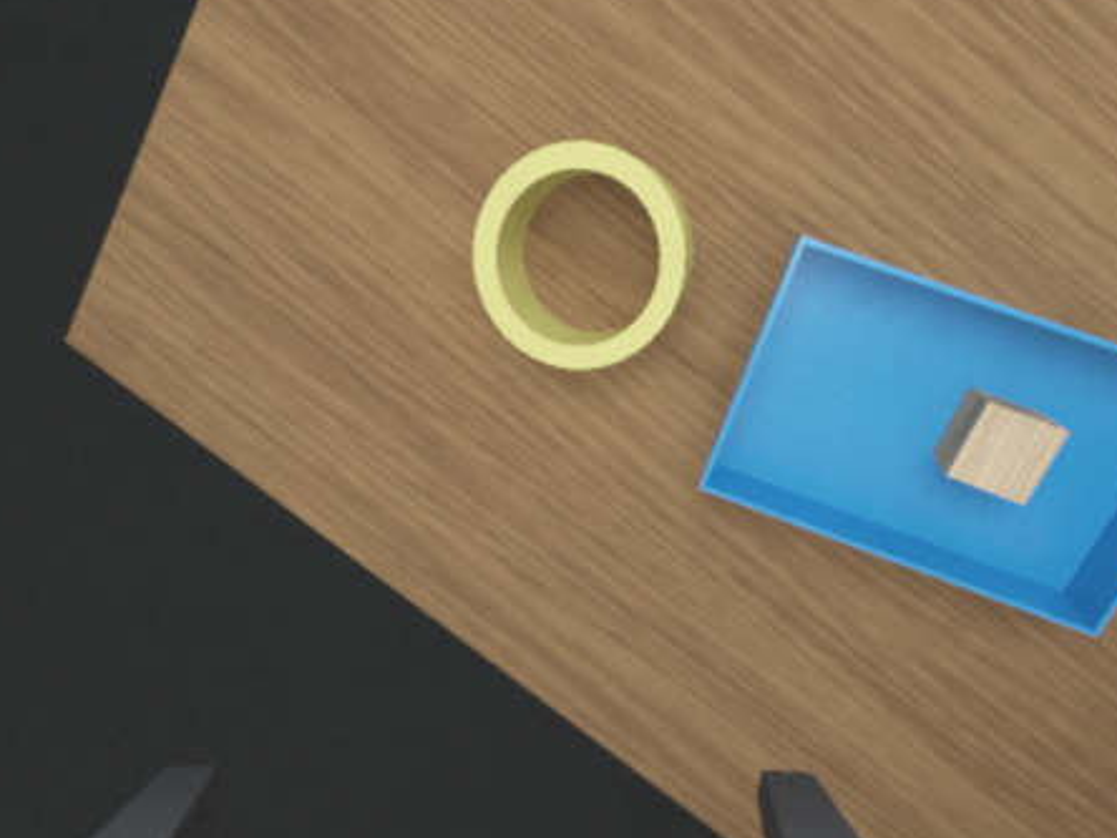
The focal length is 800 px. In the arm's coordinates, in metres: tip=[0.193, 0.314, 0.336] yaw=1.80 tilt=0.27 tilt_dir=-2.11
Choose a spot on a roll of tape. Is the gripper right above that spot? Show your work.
Roll of tape: at (509, 268)
Going straight down, the gripper lands at: (681, 377)
Offset right in the picture ≈ -0.083 m
Offset up in the picture ≈ 0.054 m
Picture right, in the arm's axes = (cos(yaw), sin(yaw)) = (cos(1.80), sin(1.80)) = (-0.227, 0.974)
Picture up, in the arm's axes = (-sin(yaw), cos(yaw)) = (-0.974, -0.227)
Move = offset right · picture right + offset up · picture up = -0.083 · (-0.227, 0.974) + 0.054 · (-0.974, -0.227) = (-0.034, -0.093) m
New position = tip + move = (0.193, 0.314) + (-0.034, -0.093) = (0.159, 0.221) m
Length of the move = √((-0.034)² + (-0.093)²) = 0.099 m
Lined up (within 0.02 m)? 0.099 ≥ 0.02, so no
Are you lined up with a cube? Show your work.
Cube: at (997, 444)
Going straight down, the gripper lands at: (681, 377)
Offset right in the picture ≈ 0.145 m
Offset up in the picture ≈ -0.017 m
Picture right, in the arm's axes = (cos(yaw), sin(yaw)) = (cos(1.80), sin(1.80)) = (-0.227, 0.974)
Picture up, in the arm's axes = (-sin(yaw), cos(yaw)) = (-0.974, -0.227)
Move = offset right · picture right + offset up · picture up = 0.145 · (-0.227, 0.974) + (-0.017) · (-0.974, -0.227) = (-0.016, 0.145) m
New position = tip + move = (0.193, 0.314) + (-0.016, 0.145) = (0.177, 0.459) m
Length of the move = √((-0.016)² + 0.145²) = 0.146 m
Lined up (within 0.02 m)? 0.146 ≥ 0.02, so no
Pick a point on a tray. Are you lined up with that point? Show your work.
Tray: at (896, 393)
Going straight down, the gripper lands at: (681, 377)
Offset right in the picture ≈ 0.106 m
Offset up in the picture ≈ -0.004 m
Picture right, in the arm's axes = (cos(yaw), sin(yaw)) = (cos(1.80), sin(1.80)) = (-0.227, 0.974)
Picture up, in the arm's axes = (-sin(yaw), cos(yaw)) = (-0.974, -0.227)
Move = offset right · picture right + offset up · picture up = 0.106 · (-0.227, 0.974) + (-0.004) · (-0.974, -0.227) = (-0.020, 0.104) m
New position = tip + move = (0.193, 0.314) + (-0.020, 0.104) = (0.173, 0.418) m
Length of the move = √((-0.020)² + 0.104²) = 0.106 m
Lined up (within 0.02 m)? 0.106 ≥ 0.02, so no
